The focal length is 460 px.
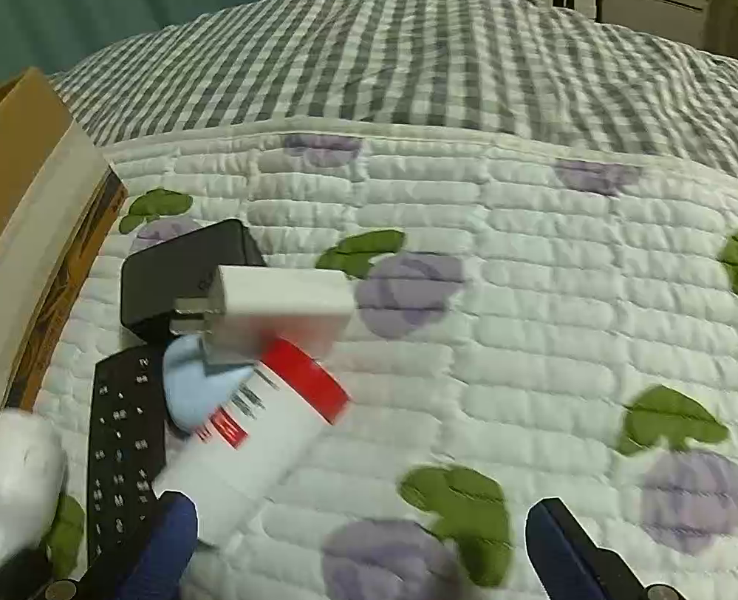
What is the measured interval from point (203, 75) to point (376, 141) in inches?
7.31

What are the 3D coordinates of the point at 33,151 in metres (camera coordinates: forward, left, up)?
(0.177, 0.167, 0.084)

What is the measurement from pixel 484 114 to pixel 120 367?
0.22 m

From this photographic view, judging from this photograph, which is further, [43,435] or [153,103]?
[153,103]

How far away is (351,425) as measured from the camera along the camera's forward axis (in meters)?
0.17

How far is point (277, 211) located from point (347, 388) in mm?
105

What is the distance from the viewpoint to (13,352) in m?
0.17

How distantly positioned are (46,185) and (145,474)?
0.516 ft

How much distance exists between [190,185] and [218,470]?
0.578ft

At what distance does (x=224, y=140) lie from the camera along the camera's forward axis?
25.6 cm

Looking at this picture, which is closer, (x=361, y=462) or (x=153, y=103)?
(x=361, y=462)

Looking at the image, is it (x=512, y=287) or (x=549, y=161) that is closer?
(x=512, y=287)

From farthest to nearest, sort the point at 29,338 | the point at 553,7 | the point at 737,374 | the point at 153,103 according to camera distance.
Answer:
the point at 553,7
the point at 153,103
the point at 29,338
the point at 737,374

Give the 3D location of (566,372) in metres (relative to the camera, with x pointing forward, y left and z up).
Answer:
(0.158, -0.074, -0.025)

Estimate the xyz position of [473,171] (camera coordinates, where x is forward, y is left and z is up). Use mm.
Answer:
(214, -51, 64)

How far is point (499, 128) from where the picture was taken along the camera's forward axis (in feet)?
0.73

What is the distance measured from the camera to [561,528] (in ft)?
0.28

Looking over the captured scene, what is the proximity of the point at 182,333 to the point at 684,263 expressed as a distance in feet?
0.74

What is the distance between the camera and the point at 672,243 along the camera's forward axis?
0.566ft

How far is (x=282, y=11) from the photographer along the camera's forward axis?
37.3cm

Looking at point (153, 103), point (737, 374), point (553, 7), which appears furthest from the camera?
point (553, 7)

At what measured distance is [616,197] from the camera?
0.625 feet

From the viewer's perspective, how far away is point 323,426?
0.519 ft
